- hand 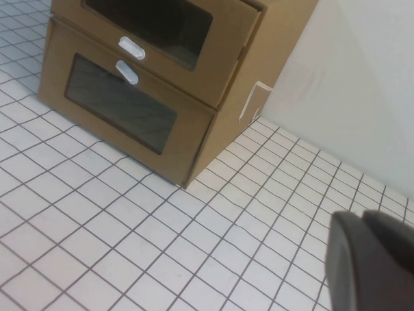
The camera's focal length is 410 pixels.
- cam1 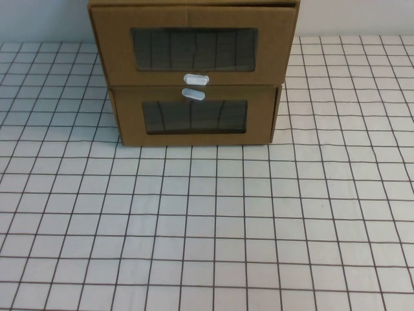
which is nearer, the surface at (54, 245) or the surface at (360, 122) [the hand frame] the surface at (54, 245)
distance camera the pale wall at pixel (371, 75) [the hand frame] 30.1 inches
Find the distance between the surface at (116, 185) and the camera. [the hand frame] 22.6 inches
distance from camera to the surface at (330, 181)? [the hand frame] 30.8 inches
